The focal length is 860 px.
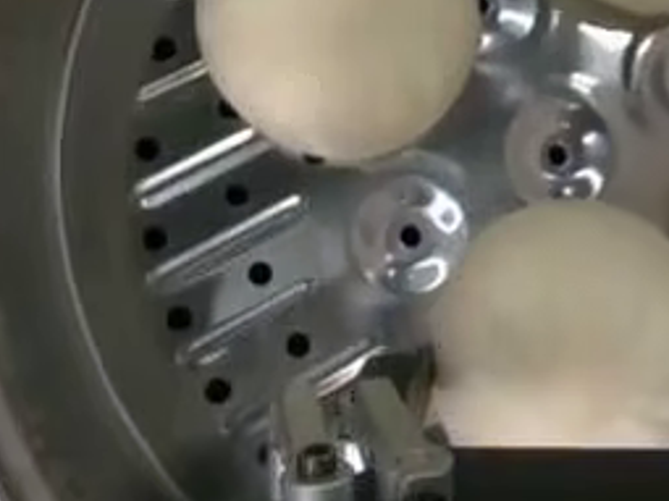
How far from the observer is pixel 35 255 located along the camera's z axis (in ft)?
0.759

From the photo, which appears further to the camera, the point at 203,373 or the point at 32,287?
the point at 203,373

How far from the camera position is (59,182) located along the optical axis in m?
0.244

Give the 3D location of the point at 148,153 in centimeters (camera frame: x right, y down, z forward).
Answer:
(-5.1, -2.8, 25.9)

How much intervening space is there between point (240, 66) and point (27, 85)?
0.050 m

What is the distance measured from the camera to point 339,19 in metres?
0.217

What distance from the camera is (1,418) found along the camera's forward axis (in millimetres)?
194

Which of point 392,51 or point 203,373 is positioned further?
point 203,373

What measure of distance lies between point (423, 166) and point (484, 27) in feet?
0.150

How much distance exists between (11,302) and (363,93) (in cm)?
9.3

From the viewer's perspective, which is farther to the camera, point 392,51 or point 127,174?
point 127,174

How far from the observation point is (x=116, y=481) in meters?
0.225

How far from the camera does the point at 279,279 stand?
0.837ft

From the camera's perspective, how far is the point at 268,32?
21.9 cm

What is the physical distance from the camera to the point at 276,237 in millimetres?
255

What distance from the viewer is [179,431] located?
0.822 ft

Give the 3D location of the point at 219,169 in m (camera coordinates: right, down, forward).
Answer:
(-0.031, -0.024, 0.256)

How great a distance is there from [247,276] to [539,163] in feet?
0.293

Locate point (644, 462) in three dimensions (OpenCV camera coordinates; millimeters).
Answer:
(56, 39, 154)

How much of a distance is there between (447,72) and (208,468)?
0.125 metres
